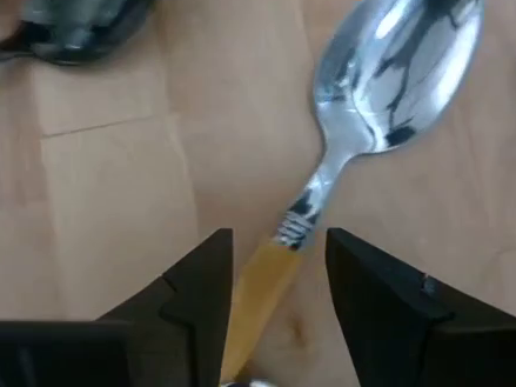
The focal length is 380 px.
What's the approach-axis offset to the orange-handled spoon near (381, 71) from the fingertips? Answer in a sentence. Answer: Only counting the approach direction, the orange-handled spoon near (381, 71) is forward of the fingertip plane by 1.6 cm.
Which horizontal and vertical shift centers the end effector on the orange-handled spoon near (381, 71)? Answer in a sentence. Answer: Aiming the tool tip at the orange-handled spoon near (381, 71) without moving forward requires 2.9 cm right and 4.6 cm up.
